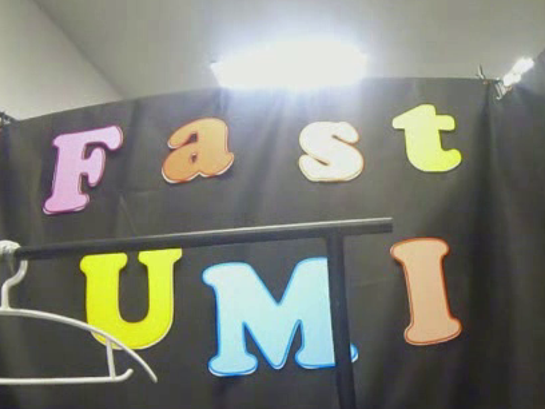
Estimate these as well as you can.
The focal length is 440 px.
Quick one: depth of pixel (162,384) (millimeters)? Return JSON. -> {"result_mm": 991}
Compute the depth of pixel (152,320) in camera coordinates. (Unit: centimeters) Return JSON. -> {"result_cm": 110.7}
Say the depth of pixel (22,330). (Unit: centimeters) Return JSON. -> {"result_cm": 109.7}
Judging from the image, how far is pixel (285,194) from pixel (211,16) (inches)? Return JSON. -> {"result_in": 94.6}
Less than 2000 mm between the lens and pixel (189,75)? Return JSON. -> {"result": false}
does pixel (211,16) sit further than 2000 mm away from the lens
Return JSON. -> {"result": true}
